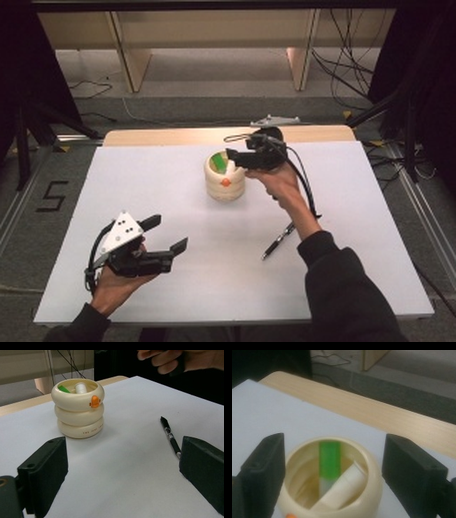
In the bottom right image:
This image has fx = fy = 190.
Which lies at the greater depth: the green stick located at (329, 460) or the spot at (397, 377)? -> The spot at (397, 377).
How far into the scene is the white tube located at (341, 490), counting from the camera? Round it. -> Approximately 19 centimetres.
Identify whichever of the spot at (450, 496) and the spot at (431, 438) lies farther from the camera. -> The spot at (431, 438).
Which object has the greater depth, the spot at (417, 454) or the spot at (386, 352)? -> The spot at (386, 352).
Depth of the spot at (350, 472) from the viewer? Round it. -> Approximately 19 centimetres.
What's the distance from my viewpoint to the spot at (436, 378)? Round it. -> Approximately 168 centimetres.
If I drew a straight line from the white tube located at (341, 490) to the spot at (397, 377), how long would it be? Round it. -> Approximately 167 centimetres.
